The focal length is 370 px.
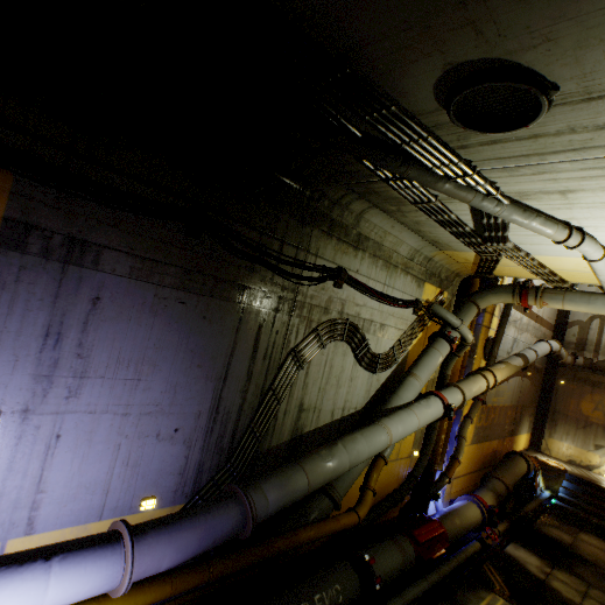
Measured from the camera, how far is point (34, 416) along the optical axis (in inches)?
154

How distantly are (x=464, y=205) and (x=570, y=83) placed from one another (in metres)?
2.89

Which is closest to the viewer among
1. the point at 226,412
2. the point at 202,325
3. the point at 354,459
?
the point at 202,325

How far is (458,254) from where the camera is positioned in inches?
339

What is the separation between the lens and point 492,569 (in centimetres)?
928

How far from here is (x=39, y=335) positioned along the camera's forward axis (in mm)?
3831

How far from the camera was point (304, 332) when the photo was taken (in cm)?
651

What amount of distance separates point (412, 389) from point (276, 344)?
3.59 metres

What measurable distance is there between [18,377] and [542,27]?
17.3ft

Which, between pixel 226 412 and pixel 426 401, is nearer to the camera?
pixel 226 412

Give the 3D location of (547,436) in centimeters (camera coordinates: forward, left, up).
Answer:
(1831, -1193, -652)

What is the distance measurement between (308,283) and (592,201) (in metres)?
4.02

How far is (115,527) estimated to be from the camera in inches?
151

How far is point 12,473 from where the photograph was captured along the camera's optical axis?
3.86 m

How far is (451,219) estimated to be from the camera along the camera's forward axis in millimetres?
6058

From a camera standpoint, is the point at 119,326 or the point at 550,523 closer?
the point at 119,326

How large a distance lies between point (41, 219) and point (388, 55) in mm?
3566

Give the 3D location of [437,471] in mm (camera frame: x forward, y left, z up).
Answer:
(11624, -4181, -5212)

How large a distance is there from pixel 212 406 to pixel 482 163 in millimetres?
4729

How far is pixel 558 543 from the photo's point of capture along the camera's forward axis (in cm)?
1160

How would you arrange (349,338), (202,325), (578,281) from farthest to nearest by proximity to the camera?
(578,281)
(349,338)
(202,325)

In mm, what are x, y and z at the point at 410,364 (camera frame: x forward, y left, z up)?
(9266, -2687, -1522)
